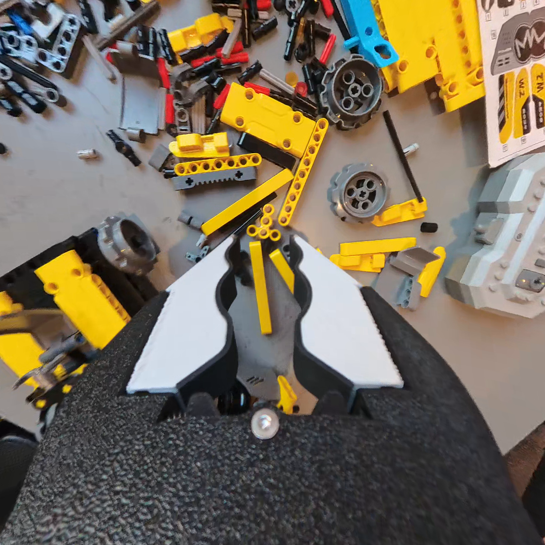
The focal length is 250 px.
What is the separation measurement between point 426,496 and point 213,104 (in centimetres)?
18.9

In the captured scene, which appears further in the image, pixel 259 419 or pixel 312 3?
pixel 312 3

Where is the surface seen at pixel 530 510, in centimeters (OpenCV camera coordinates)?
(23.8, 21.8, 24.5)

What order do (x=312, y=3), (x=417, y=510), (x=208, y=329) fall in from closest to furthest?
(x=417, y=510)
(x=208, y=329)
(x=312, y=3)

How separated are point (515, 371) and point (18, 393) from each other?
412 millimetres

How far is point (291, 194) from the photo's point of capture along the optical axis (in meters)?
0.168

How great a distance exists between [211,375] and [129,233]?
11.9 cm

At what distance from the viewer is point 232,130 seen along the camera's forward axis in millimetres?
160

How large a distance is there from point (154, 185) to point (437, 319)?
238mm

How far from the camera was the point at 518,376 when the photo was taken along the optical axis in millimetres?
230

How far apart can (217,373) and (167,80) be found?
16.9cm

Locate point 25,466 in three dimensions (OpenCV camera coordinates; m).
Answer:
(-0.253, 0.197, 0.258)

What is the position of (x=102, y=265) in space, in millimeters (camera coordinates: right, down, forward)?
(-104, -5, 151)

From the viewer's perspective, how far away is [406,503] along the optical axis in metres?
0.044

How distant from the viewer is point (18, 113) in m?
0.143

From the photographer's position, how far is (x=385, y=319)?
0.274ft

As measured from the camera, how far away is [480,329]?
214 mm

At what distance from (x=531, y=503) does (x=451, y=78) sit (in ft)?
1.217

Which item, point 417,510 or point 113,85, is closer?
point 417,510

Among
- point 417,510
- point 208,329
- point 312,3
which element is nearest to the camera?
point 417,510

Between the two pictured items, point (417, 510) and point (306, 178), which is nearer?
point (417, 510)

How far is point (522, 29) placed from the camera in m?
0.149

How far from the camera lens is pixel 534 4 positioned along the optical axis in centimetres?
14.8
